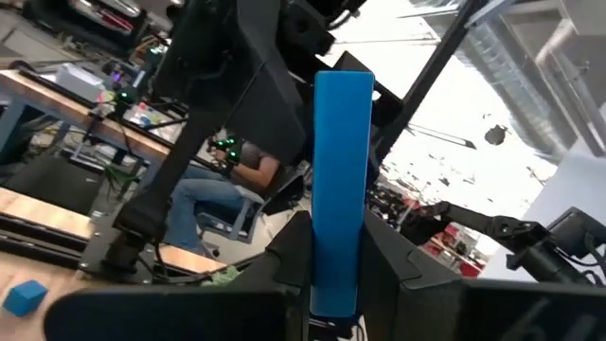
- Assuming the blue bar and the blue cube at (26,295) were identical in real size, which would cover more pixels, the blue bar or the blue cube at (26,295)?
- the blue bar
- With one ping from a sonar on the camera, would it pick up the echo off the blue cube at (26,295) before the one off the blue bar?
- no
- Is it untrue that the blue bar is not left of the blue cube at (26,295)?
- no
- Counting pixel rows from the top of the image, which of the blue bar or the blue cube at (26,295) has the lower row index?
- the blue bar
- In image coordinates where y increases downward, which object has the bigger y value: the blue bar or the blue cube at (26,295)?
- the blue cube
